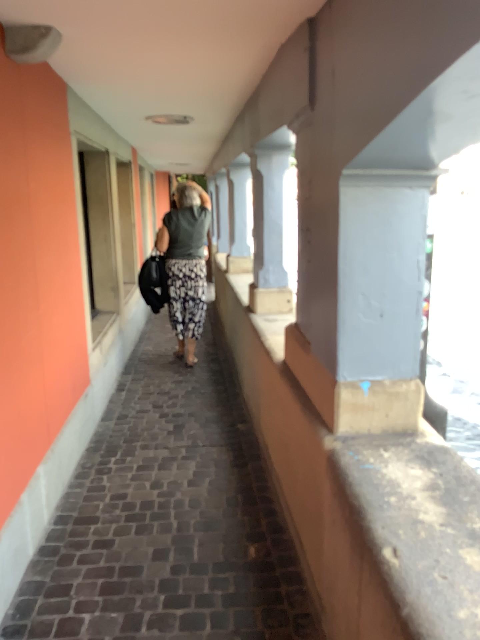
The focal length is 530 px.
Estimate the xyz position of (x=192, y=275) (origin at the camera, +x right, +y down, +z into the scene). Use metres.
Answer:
(-0.41, -0.33, 4.65)

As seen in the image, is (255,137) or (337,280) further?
(255,137)

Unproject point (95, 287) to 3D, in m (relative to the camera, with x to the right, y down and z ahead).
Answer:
(-1.21, -0.21, 4.45)

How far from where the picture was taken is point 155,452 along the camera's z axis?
3.11m

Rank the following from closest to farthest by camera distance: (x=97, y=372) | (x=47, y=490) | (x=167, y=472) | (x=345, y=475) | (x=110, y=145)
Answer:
(x=345, y=475), (x=47, y=490), (x=167, y=472), (x=97, y=372), (x=110, y=145)

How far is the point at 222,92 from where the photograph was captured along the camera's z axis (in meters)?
3.23

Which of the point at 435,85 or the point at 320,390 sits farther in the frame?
the point at 320,390

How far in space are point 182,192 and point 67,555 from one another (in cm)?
309

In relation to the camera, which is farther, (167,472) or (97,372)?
(97,372)

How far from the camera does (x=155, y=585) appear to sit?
79.9 inches

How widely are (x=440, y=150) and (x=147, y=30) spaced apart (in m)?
1.37

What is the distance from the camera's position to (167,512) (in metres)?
2.50

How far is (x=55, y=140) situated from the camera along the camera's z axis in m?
2.69

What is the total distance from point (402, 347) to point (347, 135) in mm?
716

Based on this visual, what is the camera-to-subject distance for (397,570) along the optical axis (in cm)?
115

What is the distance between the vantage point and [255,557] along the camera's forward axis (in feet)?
7.21

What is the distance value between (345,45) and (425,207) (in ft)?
1.85

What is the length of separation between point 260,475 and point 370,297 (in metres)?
1.49

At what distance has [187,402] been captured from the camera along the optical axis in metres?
3.92

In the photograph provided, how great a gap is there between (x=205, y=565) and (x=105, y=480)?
2.83 feet

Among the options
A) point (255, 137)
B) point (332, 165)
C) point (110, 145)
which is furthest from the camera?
point (110, 145)

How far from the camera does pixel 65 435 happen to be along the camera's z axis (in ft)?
9.01

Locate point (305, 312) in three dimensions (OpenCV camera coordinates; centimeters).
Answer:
(25, 0, 197)
